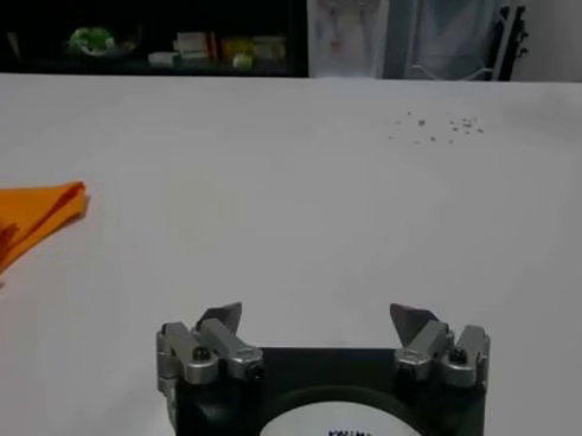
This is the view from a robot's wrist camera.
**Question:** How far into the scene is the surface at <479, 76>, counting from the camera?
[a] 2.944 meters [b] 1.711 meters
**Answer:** [b]

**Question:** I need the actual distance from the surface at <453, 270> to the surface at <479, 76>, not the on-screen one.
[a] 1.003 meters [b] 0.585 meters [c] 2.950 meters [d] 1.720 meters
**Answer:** [d]

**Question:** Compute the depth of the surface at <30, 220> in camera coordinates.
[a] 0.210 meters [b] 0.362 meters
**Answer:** [b]

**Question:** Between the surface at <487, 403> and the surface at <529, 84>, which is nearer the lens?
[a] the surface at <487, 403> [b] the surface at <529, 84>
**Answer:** [a]

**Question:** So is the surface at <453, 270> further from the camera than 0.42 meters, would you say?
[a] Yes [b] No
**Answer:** [b]

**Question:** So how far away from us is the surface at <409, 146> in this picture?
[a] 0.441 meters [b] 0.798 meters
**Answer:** [a]

